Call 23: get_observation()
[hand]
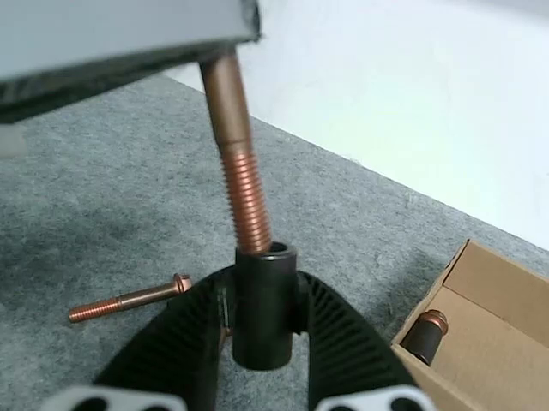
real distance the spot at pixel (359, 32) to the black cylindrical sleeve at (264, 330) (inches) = 16.0
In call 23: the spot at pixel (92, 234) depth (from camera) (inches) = 11.5
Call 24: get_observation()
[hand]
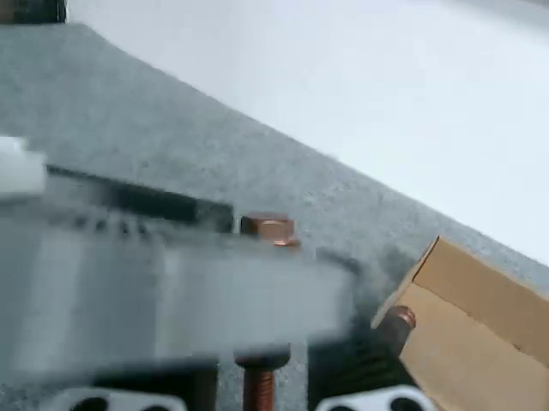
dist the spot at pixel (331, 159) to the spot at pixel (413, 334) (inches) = 10.3
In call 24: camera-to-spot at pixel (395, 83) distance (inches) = 16.9
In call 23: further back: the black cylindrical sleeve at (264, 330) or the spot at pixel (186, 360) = black cylindrical sleeve at (264, 330)
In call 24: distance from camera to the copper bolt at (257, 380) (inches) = 4.6
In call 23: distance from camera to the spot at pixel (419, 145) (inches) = 17.7
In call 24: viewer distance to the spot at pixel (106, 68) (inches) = 21.3
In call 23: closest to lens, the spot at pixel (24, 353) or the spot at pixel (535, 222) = spot at pixel (24, 353)
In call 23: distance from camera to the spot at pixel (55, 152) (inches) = 14.7
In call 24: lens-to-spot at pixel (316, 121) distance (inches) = 19.3
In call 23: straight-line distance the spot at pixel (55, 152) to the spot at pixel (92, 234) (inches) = 5.2
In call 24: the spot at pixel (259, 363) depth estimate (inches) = 4.6
